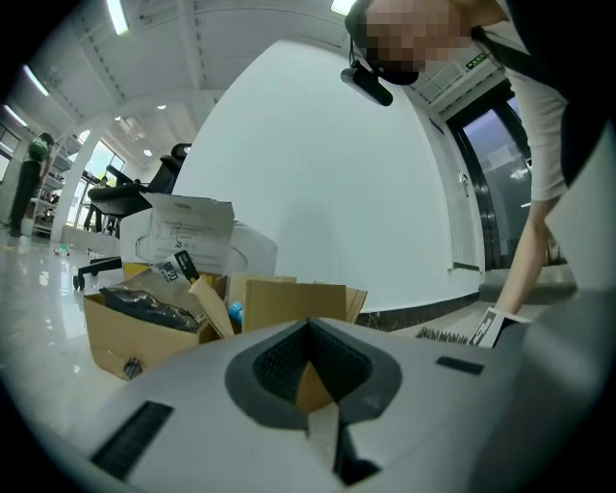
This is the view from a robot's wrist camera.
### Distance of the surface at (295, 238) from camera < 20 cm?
No.

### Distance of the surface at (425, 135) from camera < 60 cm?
No.

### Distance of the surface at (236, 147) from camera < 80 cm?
Yes.

